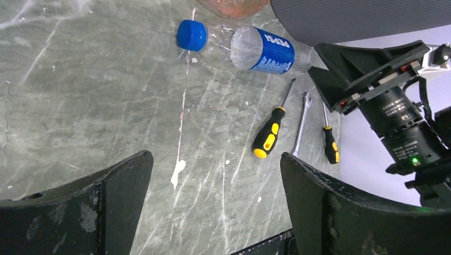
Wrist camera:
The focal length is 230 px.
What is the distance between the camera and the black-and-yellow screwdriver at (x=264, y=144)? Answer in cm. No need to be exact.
34

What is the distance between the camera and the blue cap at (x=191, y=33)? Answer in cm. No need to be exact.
23

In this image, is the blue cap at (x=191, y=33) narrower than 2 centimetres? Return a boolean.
False

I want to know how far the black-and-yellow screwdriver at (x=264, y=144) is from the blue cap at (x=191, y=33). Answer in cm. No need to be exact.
19

